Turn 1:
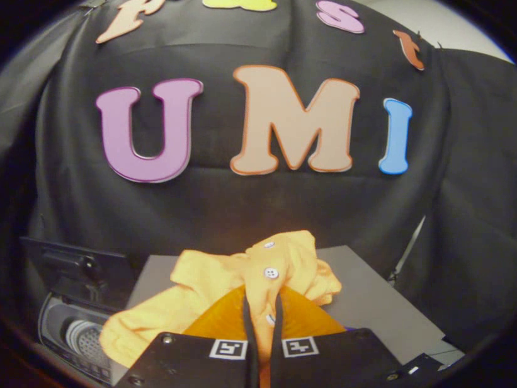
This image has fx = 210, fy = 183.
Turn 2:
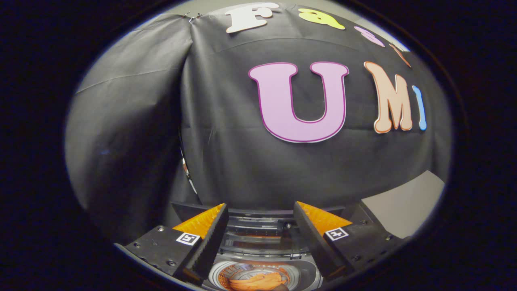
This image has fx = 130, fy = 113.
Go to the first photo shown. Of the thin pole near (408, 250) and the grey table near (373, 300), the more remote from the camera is the thin pole.
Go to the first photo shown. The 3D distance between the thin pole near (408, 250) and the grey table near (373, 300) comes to 881 millimetres.
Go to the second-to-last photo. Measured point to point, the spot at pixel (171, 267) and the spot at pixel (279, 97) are 458 millimetres apart.
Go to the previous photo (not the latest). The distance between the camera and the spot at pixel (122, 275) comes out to 311 millimetres.
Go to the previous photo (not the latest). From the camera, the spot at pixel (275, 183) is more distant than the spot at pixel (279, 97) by 96 millimetres.
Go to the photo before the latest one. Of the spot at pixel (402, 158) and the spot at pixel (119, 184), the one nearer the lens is the spot at pixel (119, 184).
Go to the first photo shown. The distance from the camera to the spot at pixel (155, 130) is 443 millimetres.
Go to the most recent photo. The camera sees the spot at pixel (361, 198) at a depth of 404 millimetres.
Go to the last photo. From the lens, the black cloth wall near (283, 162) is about 419 millimetres away.
